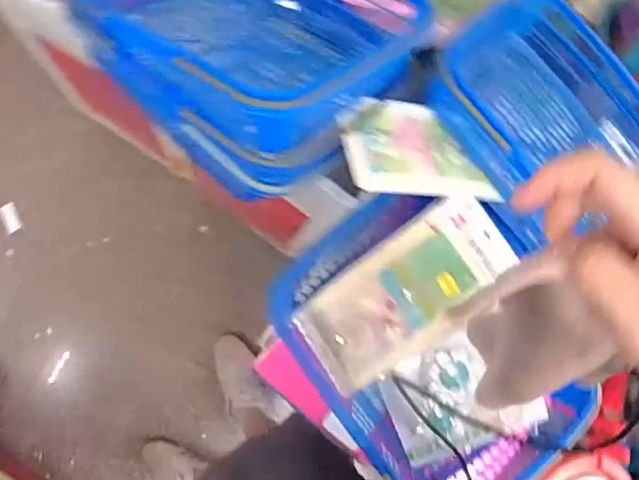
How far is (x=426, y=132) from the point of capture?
0.612 meters

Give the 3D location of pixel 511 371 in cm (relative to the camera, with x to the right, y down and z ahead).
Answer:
(13.3, 8.4, 37.0)

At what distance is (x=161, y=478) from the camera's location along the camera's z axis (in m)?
1.360

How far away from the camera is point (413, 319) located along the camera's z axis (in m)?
0.601

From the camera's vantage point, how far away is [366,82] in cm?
61.1

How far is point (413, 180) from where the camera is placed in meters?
0.577

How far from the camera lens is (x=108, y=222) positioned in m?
1.470

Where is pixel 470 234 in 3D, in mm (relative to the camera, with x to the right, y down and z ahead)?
(164, -8, 612)

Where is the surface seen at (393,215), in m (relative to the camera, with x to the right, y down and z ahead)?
(0.089, -0.031, 0.696)

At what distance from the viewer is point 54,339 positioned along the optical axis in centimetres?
140.9

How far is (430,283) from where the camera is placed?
0.604 meters

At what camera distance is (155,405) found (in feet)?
4.634
